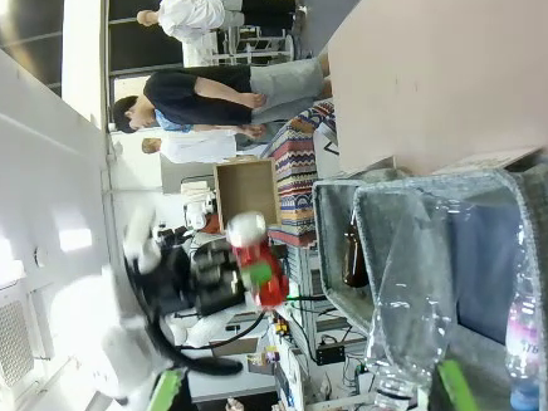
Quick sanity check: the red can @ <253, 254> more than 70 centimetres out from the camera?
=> no
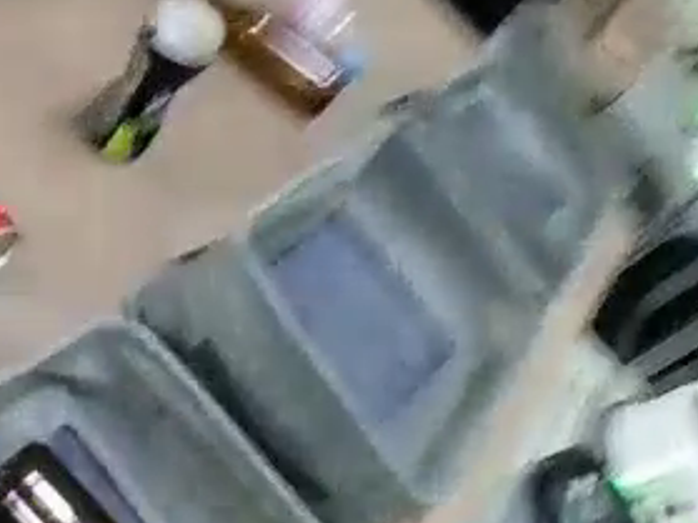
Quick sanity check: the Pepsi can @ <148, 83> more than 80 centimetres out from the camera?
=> no
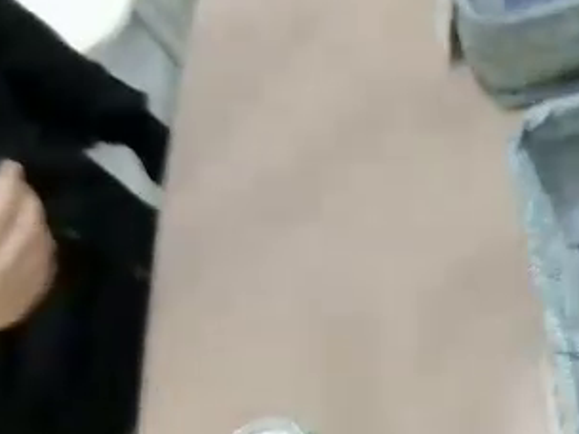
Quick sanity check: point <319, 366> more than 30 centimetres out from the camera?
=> yes
